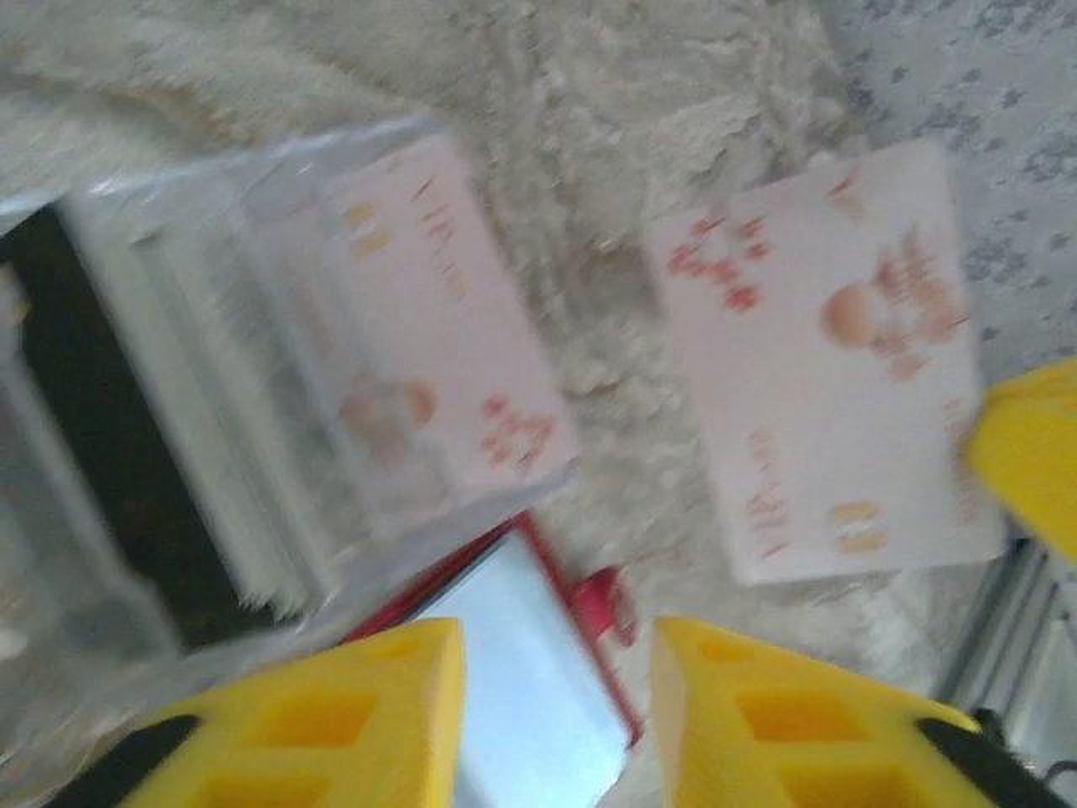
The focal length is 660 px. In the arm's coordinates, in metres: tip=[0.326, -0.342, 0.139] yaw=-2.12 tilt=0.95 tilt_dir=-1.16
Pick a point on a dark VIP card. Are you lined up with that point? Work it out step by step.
Dark VIP card: at (88, 382)
Spot straight below the gripper: (285, 625)
Offset right in the image ≈ -0.058 m
Offset up in the image ≈ 0.048 m
Image right, in the arm's axes = (cos(yaw), sin(yaw)) = (cos(-2.12), sin(-2.12)) = (-0.522, -0.853)
Image up, in the arm's axes = (-sin(yaw), cos(yaw)) = (0.853, -0.522)
Move = offset right × image right + offset up × image up = -0.058 × (-0.522, -0.853) + 0.048 × (0.853, -0.522) = (0.071, 0.024) m
Target = tip + move = (0.326, -0.342) + (0.071, 0.024) = (0.397, -0.318) m
Distance to move = √(0.071² + 0.024²) = 0.075 m
Lined up (within 0.02 m)? 0.075 ≥ 0.02, so no
